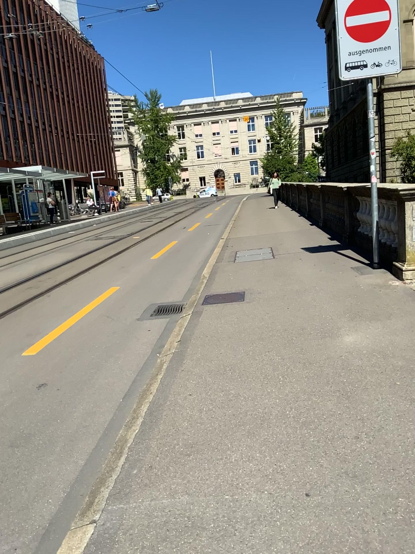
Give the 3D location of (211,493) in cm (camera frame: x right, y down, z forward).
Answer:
(2, 99, 211)

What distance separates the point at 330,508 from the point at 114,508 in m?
0.96

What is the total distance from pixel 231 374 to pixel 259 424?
76 cm

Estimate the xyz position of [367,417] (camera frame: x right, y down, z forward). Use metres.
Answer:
(0.88, 0.79, 2.56)

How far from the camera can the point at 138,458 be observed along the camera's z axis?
2.49 metres

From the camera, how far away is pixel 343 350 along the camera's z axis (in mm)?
3523

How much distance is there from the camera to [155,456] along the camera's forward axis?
247cm

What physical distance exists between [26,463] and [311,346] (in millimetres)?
2203

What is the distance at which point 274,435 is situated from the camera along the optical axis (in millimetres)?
2504

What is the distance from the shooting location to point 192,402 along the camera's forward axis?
303cm

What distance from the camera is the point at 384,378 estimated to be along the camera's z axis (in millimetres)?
3004

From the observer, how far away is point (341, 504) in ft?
6.33

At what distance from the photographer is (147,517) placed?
201cm

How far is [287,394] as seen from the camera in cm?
294

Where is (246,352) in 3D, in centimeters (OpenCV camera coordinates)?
(31, 63, 376)
